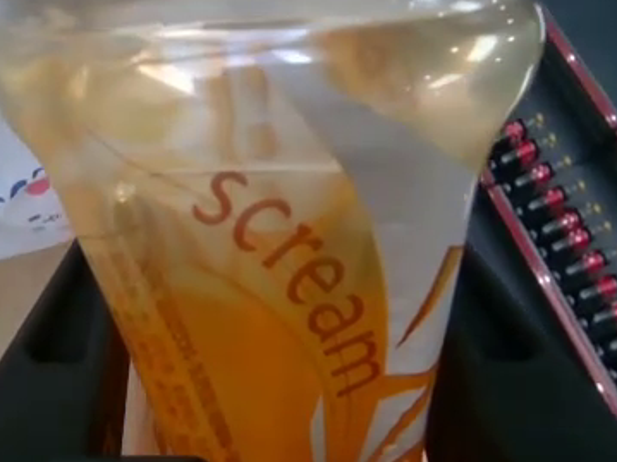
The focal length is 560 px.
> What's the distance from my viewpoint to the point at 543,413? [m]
0.08 metres.
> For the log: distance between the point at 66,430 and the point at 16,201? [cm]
13 centimetres.
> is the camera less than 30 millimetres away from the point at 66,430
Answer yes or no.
No.
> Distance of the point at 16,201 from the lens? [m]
0.17 metres.
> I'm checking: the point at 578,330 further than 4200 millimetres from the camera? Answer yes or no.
No.
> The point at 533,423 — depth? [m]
0.07 metres.
